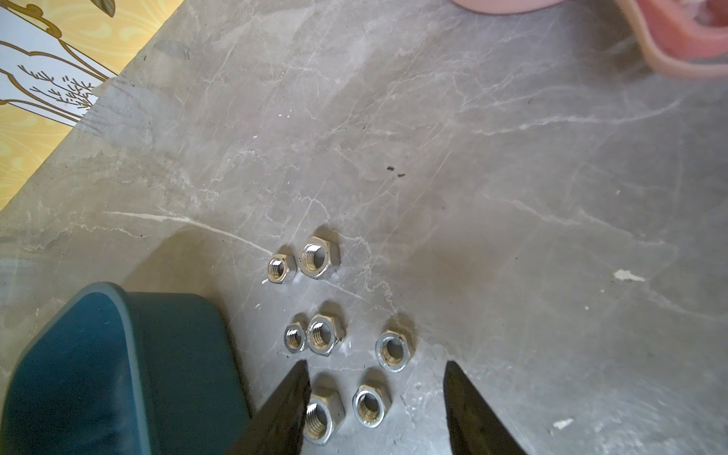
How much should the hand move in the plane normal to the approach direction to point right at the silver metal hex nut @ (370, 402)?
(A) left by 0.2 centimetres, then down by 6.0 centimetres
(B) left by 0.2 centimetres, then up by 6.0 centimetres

A

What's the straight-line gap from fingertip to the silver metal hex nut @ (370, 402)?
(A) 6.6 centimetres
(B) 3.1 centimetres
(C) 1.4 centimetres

A

